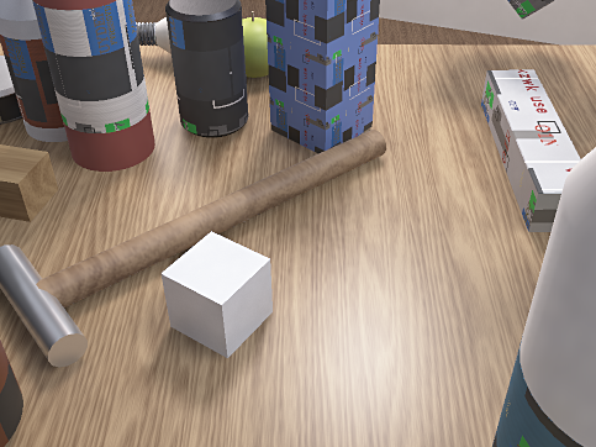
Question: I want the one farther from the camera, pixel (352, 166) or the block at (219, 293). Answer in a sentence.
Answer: Of pixel (352, 166) and the block at (219, 293), the more remote from the camera is pixel (352, 166).

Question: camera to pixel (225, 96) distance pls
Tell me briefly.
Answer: The camera sees pixel (225, 96) at a depth of 66.1 cm.

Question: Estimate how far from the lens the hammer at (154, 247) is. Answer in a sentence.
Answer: The distance from the camera to the hammer at (154, 247) is 53.8 cm.

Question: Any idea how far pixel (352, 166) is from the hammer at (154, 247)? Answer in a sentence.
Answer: In the real scene, pixel (352, 166) and the hammer at (154, 247) are separated by 19.1 cm, point to point.

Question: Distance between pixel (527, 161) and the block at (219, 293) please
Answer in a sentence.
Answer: In the real scene, pixel (527, 161) and the block at (219, 293) are separated by 28.4 cm, point to point.

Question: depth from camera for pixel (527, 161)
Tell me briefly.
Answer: The camera sees pixel (527, 161) at a depth of 58.5 cm.

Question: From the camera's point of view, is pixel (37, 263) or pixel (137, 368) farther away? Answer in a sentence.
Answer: In terms of distance to the camera, between pixel (137, 368) and pixel (37, 263) the larger belongs to pixel (37, 263).

